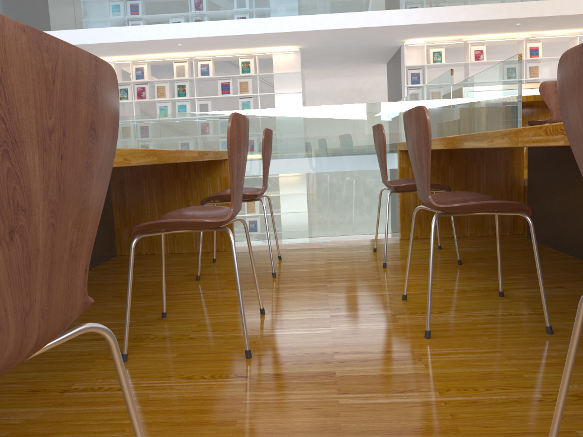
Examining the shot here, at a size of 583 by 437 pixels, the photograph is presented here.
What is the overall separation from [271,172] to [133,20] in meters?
5.74

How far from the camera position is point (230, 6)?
7.74m

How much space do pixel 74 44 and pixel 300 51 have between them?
364cm

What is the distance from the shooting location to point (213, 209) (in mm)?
1825

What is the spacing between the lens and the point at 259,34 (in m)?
7.70

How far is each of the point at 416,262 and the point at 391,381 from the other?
140 centimetres

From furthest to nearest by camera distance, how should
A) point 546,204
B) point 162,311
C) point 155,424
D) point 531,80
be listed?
point 531,80 → point 546,204 → point 162,311 → point 155,424

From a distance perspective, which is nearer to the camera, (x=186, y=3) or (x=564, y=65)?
(x=564, y=65)

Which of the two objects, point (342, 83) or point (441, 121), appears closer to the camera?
point (441, 121)

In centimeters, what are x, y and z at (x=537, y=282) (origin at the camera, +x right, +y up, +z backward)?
(100, -26, -213)

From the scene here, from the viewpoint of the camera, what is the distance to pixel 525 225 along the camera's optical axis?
3.24m

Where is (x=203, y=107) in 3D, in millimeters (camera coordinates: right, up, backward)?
(-1515, 1902, -9022)

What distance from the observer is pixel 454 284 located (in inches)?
85.2

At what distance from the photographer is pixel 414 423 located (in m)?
1.09

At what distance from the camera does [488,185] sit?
3.23 metres

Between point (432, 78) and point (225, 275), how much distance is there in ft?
37.9

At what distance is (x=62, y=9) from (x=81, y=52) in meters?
8.50

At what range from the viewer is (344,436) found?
41.6 inches

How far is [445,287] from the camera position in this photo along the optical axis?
2.12m

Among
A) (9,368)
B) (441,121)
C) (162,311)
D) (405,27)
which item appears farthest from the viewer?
(405,27)

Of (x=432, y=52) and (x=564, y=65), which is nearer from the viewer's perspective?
(x=564, y=65)

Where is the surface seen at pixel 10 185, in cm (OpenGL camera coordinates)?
(-24, 3, -45)

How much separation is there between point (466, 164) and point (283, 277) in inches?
58.2
